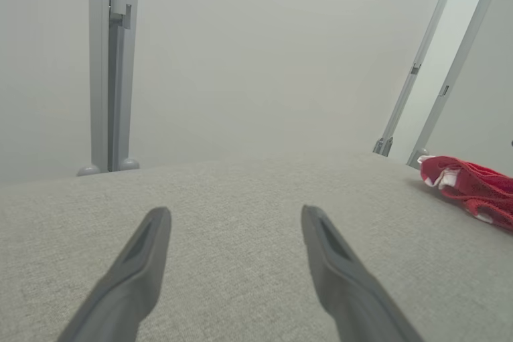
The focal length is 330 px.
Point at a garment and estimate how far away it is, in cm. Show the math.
Location: (495, 199)
Endpoints: (487, 222), (502, 174)
Apparent span = √((502 - 487)² + (222 - 174)²) = 50 px
True span ≈ 5.3 cm
Depth = focal length × true span / apparent span = 330 × 5.3 / 50 = 35.0 cm
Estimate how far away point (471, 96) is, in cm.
95.8
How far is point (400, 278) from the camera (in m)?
0.221
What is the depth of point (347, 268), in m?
0.079
